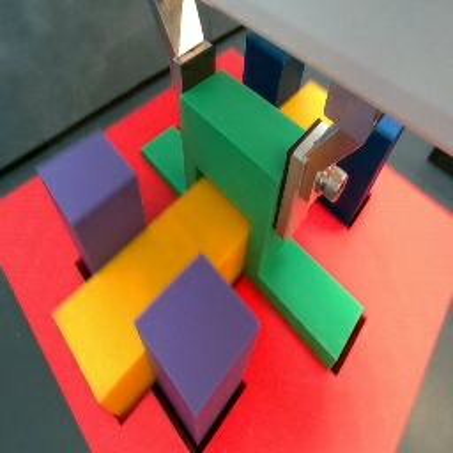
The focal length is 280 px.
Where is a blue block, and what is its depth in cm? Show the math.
Pixel: (269, 71)
Endpoints: (245, 55), (296, 89)
Apparent span = √((296 − 245)² + (89 − 55)²) = 61 px
Real span ≈ 4.0 cm
Depth = focal length × real span ÷ apparent span = 280 × 4.0 ÷ 61 = 18.4 cm
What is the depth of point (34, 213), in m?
0.172
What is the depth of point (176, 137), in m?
0.209
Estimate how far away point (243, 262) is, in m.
0.155
